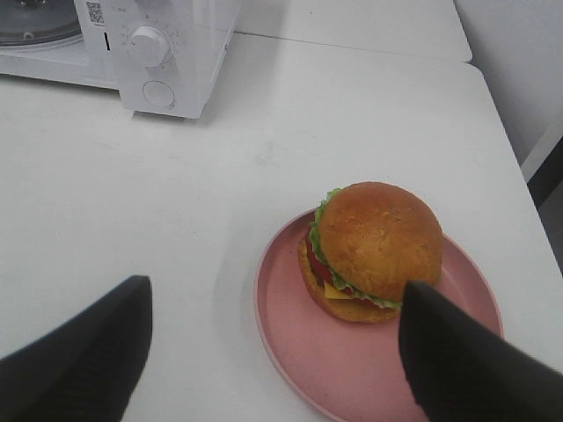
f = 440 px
(1) Quick one: pixel (346, 330) nearer the lens than pixel (347, 40)?
Solution: Yes.
(2) Give the 3D distance separating pixel (81, 216) and pixel (552, 211). (Unit: inches)
Solution: That's roughly 28.7 inches.
(3) What's the range from the camera to pixel (414, 271)? (Unit: inches)
Solution: Roughly 12.5 inches from the viewpoint.
(4) Given pixel (552, 211) and pixel (81, 216), return the one farther from the camera.
Solution: Pixel (552, 211), I'd say.
(5) What's the depth to pixel (190, 399)? (Unit: inches)
Solution: It's 12.7 inches away.
